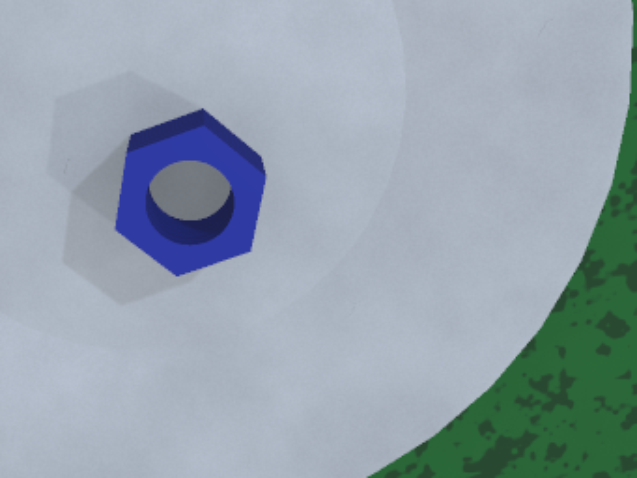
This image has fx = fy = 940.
Question: Can you tell how far the nut at <180, 234> is from the camera (meters)? Format: JSON
Answer: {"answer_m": 0.266}

Question: Find the depth of pixel <14, 140>. Report lengths in meters. Format: JSON
Answer: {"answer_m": 0.263}

Question: Quick one: depth of pixel <320, 112> (meters)? Format: JSON
Answer: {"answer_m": 0.271}

Question: Pixel <148, 195> — depth (meters)? Format: JSON
Answer: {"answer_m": 0.267}

Question: In the actual world, the nut at <180, 234> is how far from pixel <301, 374> (meters)? Format: JSON
Answer: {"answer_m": 0.063}

